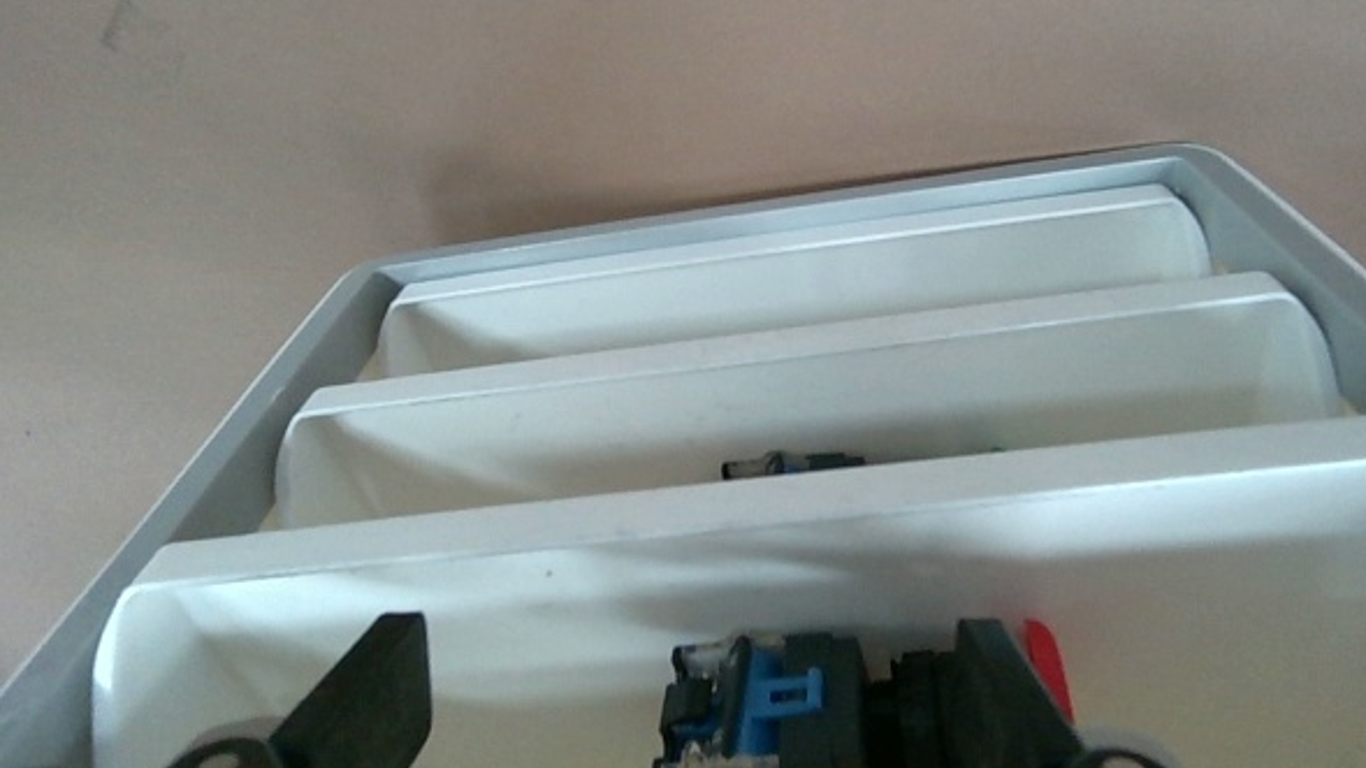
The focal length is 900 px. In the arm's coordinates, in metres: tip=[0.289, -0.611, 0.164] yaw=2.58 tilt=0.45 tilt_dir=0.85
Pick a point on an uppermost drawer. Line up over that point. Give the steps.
Uppermost drawer: at (812, 490)
Where the gripper would land: (701, 609)
Error right in the image ≈ 0.021 m
Error up in the image ≈ 0.025 m
Image right, in the arm's axes = (cos(yaw), sin(yaw)) = (cos(2.58), sin(2.58)) = (-0.846, 0.533)
Image up, in the arm's axes = (-sin(yaw), cos(yaw)) = (-0.533, -0.846)
Move = error right × image right + error up × image up = 0.021 × (-0.846, 0.533) + 0.025 × (-0.533, -0.846) = (-0.031, -0.010) m
New position = tip + move = (0.289, -0.611) + (-0.031, -0.010) = (0.258, -0.621) m
Distance to move = √((-0.031)² + (-0.010)²) = 0.033 m
Lined up before moving (within 0.02 m)? 0.033 ≥ 0.02, so no
